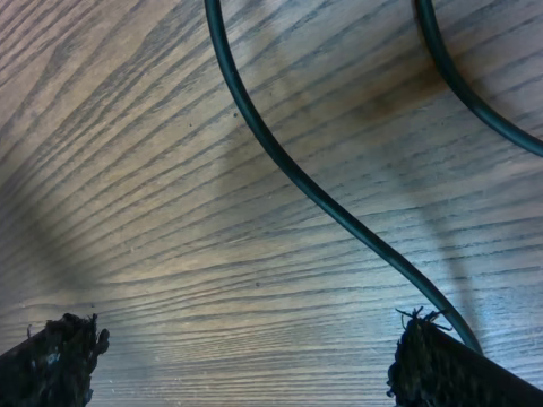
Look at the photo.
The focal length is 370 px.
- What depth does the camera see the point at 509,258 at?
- approximately 14.8 cm
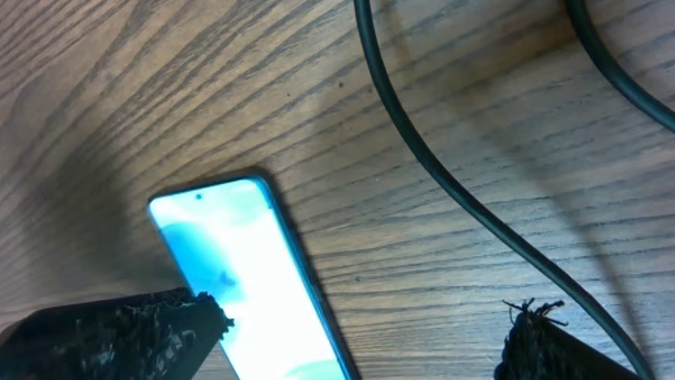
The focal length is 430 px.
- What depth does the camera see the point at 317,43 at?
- approximately 15.1 cm
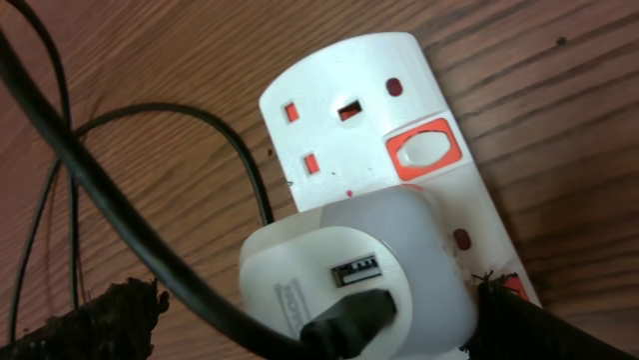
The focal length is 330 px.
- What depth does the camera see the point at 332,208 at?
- approximately 9.1 cm
